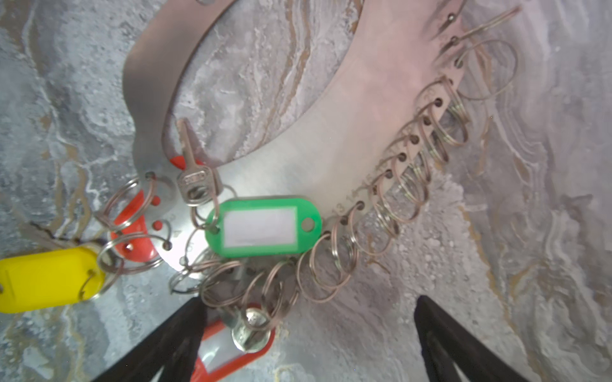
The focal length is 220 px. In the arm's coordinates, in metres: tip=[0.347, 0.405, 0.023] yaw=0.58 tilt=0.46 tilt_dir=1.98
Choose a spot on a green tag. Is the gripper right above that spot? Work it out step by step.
Green tag: at (264, 227)
Going straight down, the gripper lands at: (304, 299)
Error right in the image ≈ -0.017 m
Error up in the image ≈ 0.034 m
Image right, in the arm's axes = (cos(yaw), sin(yaw)) = (cos(0.58), sin(0.58)) = (0.836, 0.548)
Image up, in the arm's axes = (-sin(yaw), cos(yaw)) = (-0.548, 0.836)
Move = error right * image right + error up * image up = -0.017 * (0.836, 0.548) + 0.034 * (-0.548, 0.836) = (-0.033, 0.019) m
Goal = tip + move = (0.347, 0.405) + (-0.033, 0.019) = (0.314, 0.424) m
Distance to move = sqrt((-0.033)^2 + 0.019^2) = 0.038 m
Lined up (within 0.02 m)? 0.038 >= 0.02, so no
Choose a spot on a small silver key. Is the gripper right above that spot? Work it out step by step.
Small silver key: at (196, 178)
Going straight down, the gripper lands at: (304, 299)
Error right in the image ≈ -0.047 m
Error up in the image ≈ 0.054 m
Image right, in the arm's axes = (cos(yaw), sin(yaw)) = (cos(0.58), sin(0.58)) = (0.836, 0.548)
Image up, in the arm's axes = (-sin(yaw), cos(yaw)) = (-0.548, 0.836)
Move = error right * image right + error up * image up = -0.047 * (0.836, 0.548) + 0.054 * (-0.548, 0.836) = (-0.069, 0.019) m
Goal = tip + move = (0.347, 0.405) + (-0.069, 0.019) = (0.278, 0.424) m
Distance to move = sqrt((-0.069)^2 + 0.019^2) = 0.072 m
Lined up (within 0.02 m)? 0.072 >= 0.02, so no
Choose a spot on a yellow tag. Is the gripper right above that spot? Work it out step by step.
Yellow tag: at (54, 273)
Going straight down, the gripper lands at: (304, 299)
Error right in the image ≈ -0.102 m
Error up in the image ≈ 0.018 m
Image right, in the arm's axes = (cos(yaw), sin(yaw)) = (cos(0.58), sin(0.58)) = (0.836, 0.548)
Image up, in the arm's axes = (-sin(yaw), cos(yaw)) = (-0.548, 0.836)
Move = error right * image right + error up * image up = -0.102 * (0.836, 0.548) + 0.018 * (-0.548, 0.836) = (-0.095, -0.041) m
Goal = tip + move = (0.347, 0.405) + (-0.095, -0.041) = (0.252, 0.364) m
Distance to move = sqrt((-0.095)^2 + (-0.041)^2) = 0.103 m
Lined up (within 0.02 m)? 0.103 >= 0.02, so no
